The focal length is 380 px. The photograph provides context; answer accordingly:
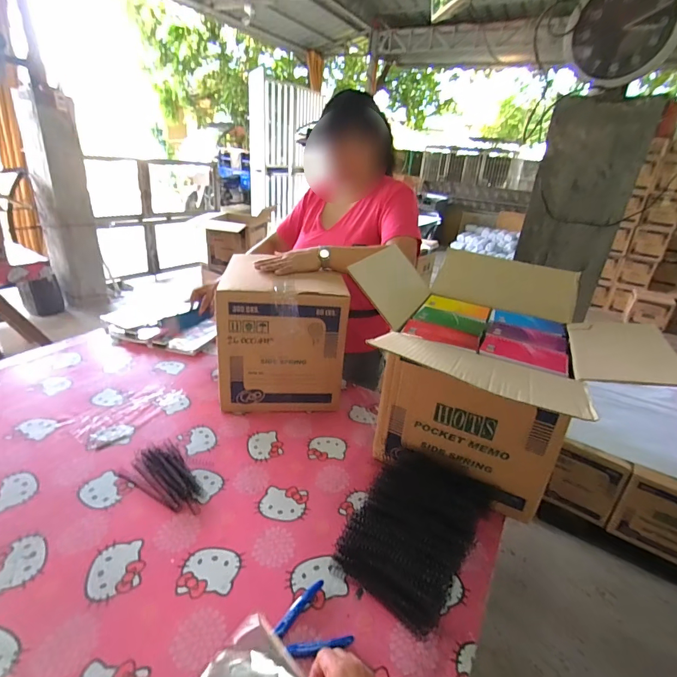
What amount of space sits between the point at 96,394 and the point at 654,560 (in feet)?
6.506

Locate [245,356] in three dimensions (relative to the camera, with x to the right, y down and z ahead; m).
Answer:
(-0.203, 0.038, 0.836)

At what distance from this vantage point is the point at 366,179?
44.30 inches

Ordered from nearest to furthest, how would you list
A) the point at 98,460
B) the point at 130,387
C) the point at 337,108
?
the point at 98,460 < the point at 130,387 < the point at 337,108

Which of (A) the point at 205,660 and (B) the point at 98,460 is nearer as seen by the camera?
(A) the point at 205,660

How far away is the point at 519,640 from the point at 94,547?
1.335 metres

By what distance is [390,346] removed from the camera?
0.554m

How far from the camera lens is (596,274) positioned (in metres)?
1.294

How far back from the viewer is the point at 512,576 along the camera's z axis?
1475 millimetres

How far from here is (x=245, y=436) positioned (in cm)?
82.8

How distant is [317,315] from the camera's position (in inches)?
32.26

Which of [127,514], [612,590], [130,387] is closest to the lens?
[127,514]

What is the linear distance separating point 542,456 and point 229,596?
516mm

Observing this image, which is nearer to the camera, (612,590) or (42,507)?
(42,507)

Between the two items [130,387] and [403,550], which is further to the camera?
[130,387]

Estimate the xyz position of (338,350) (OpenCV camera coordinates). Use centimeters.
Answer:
(0.1, 2.6, 86.0)

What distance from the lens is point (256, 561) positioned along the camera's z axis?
58.9cm

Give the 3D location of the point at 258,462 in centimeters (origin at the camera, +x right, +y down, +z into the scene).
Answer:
(-15.8, 24.3, 76.8)

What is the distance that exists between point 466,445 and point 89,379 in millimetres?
892

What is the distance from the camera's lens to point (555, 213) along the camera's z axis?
1.267 m

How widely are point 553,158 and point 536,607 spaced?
1.548 metres

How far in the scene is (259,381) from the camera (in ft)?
2.864

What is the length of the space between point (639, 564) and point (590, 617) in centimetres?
31.3
